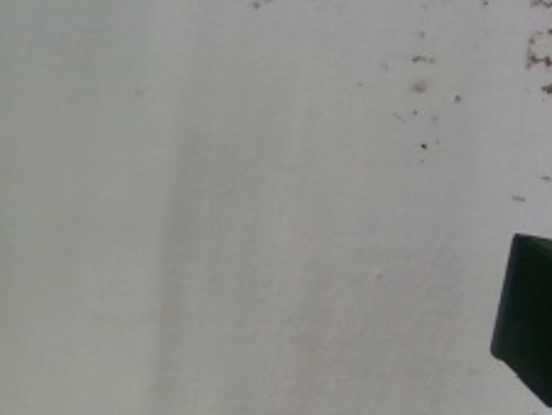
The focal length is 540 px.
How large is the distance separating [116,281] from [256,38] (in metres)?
0.108

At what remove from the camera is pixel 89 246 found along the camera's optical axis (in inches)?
7.87

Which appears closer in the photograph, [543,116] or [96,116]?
[96,116]

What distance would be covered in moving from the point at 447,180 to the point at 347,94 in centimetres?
5.0

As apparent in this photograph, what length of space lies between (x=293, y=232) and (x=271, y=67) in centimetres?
6.3

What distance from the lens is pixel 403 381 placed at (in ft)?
0.714

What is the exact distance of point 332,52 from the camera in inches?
8.27

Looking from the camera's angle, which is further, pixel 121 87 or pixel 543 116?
pixel 543 116

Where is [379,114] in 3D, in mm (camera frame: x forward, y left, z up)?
(213, -38, 35)

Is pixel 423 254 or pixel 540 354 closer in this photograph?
pixel 540 354

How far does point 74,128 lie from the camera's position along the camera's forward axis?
19.8cm

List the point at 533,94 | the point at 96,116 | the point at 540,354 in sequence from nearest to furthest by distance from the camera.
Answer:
the point at 540,354
the point at 96,116
the point at 533,94

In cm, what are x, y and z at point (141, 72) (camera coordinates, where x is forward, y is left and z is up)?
(20.1, 5.2, 5.2)

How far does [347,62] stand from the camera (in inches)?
8.30

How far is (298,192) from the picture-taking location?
21.0 centimetres

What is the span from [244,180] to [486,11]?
110mm

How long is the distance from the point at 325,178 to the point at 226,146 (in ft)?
0.130

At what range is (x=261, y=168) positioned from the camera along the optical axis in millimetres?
208

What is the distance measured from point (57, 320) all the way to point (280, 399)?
0.093m

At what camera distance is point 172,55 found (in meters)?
0.202

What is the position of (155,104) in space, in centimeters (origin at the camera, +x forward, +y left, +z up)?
(20.2, 4.6, 4.0)

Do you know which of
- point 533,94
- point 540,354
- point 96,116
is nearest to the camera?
point 540,354

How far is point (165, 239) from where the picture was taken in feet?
0.669
